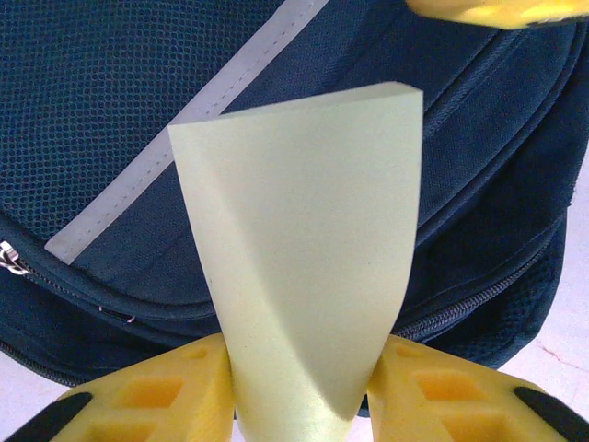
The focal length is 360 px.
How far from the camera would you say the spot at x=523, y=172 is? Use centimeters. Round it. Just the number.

16

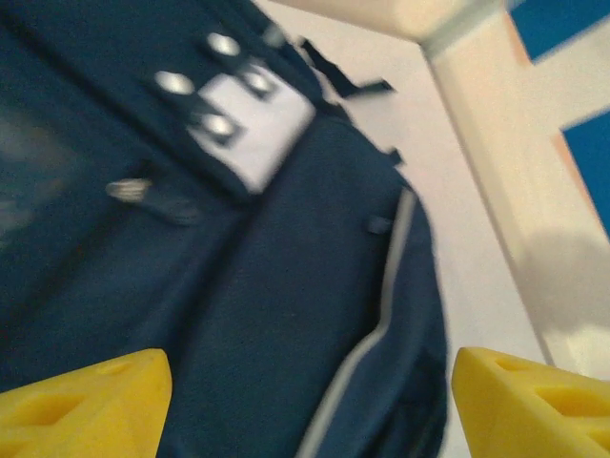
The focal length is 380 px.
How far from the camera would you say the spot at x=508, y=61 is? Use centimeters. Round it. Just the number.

60

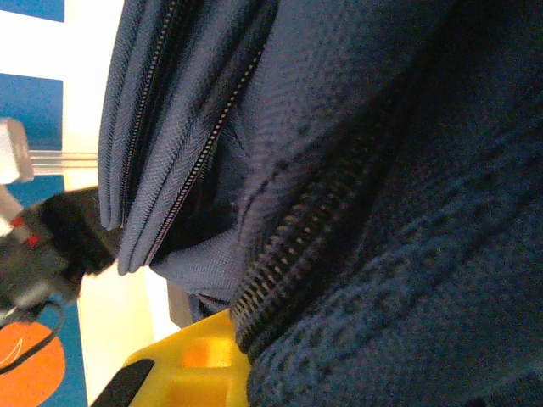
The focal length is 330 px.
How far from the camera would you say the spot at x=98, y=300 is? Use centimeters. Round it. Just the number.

72

